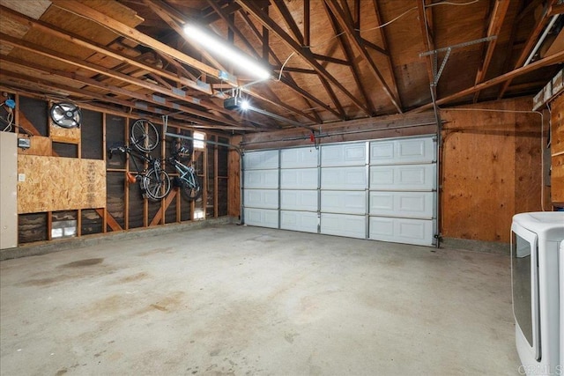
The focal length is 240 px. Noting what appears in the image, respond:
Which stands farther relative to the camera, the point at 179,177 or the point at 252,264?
the point at 179,177

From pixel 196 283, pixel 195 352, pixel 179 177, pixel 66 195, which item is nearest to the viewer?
pixel 195 352

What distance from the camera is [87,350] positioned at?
188 centimetres

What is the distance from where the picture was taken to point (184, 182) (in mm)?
6930

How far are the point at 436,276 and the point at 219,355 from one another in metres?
3.12

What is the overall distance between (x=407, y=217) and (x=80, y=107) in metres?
7.57

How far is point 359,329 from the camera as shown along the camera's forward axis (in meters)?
2.15

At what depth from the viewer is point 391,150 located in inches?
221

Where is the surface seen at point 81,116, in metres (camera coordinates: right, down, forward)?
(-4.35, -1.55, 5.19)

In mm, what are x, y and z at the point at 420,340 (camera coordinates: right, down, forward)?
(1163, 1277, 2006)

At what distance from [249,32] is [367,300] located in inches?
161

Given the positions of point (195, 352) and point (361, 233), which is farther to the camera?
point (361, 233)

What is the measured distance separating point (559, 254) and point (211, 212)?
305 inches

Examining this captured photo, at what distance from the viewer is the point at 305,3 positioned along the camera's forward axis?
2.79 meters

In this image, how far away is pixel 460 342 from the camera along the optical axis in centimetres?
199

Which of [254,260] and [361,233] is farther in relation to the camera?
[361,233]

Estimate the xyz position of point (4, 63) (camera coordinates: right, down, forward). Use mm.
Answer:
(-4071, -1825, 3518)

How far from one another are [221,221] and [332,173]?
4.14m

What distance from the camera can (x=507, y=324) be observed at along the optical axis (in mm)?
2227

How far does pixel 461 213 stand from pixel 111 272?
21.3 ft

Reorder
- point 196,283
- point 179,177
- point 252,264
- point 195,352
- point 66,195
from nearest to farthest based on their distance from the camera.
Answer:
point 195,352 < point 196,283 < point 252,264 < point 66,195 < point 179,177

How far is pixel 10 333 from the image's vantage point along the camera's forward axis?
2.09 m

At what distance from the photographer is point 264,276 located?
3.44 meters
